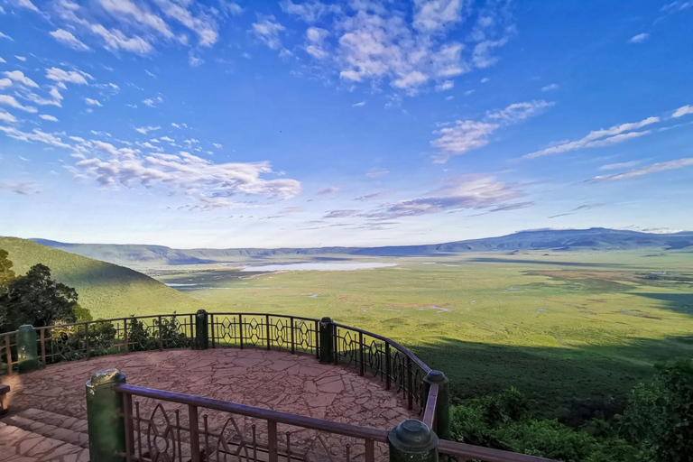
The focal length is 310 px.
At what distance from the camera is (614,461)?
9805mm

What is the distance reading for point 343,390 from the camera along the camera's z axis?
639 centimetres

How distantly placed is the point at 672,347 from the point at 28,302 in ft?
236

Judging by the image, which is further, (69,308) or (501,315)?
(501,315)

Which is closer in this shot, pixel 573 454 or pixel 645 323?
pixel 573 454

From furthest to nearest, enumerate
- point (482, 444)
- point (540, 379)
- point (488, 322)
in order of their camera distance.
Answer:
point (488, 322)
point (540, 379)
point (482, 444)

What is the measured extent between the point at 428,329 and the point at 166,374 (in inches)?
1985

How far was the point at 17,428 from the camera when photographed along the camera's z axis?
191 inches

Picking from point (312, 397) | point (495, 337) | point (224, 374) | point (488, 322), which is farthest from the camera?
point (488, 322)

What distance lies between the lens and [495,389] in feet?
94.4

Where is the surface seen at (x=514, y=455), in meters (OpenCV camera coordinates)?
(0.94, 1.25, 1.73)

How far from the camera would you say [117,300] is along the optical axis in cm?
4791

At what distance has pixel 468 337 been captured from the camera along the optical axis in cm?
4834

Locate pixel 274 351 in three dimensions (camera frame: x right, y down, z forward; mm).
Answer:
(-2085, 3501, 8984)

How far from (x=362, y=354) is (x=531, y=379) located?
114 feet

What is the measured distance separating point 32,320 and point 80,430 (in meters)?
11.2

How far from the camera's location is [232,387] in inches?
259

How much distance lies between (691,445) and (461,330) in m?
50.1

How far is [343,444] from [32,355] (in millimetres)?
8025

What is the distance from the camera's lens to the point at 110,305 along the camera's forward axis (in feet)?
152

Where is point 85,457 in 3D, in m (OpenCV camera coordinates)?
(-3.39, 2.93, 4.01)

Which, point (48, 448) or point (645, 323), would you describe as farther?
point (645, 323)

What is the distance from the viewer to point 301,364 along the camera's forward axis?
7.89 m
